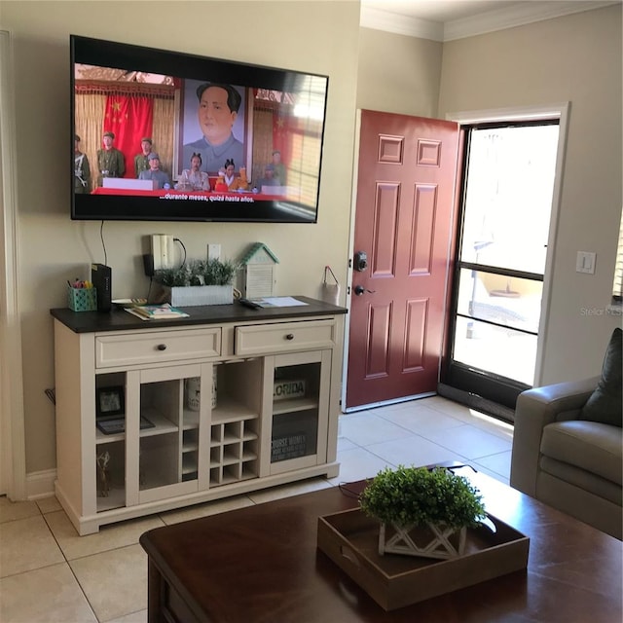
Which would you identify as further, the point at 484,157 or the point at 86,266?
the point at 484,157

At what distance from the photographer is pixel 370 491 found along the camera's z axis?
5.63ft

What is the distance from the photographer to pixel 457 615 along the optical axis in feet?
5.09

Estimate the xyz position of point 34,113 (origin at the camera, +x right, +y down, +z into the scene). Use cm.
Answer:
(-114, -82, 285)

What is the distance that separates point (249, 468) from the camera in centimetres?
329

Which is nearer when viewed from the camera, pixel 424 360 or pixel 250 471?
pixel 250 471

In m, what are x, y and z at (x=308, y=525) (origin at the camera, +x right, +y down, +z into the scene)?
(-0.01, 0.60, 1.95)

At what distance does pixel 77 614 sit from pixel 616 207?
3.15 meters

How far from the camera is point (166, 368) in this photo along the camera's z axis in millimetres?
2881

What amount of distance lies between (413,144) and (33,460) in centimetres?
287

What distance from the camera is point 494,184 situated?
14.9 feet

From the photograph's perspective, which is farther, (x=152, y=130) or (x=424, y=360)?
(x=424, y=360)

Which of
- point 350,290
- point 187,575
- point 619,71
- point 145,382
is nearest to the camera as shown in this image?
point 187,575

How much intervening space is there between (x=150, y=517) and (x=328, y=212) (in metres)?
1.78

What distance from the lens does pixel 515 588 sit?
1.68 meters

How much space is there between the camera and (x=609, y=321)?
12.1 ft

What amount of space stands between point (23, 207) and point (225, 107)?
987mm

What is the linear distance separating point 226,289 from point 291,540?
162cm

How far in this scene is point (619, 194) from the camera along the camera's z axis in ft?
11.9

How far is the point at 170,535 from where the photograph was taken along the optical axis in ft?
6.07

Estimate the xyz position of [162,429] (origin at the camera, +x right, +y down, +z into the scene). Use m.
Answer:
(-0.64, 0.51, 2.96)

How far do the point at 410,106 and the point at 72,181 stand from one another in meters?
2.50

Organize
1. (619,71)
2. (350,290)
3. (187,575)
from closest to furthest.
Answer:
(187,575) → (619,71) → (350,290)
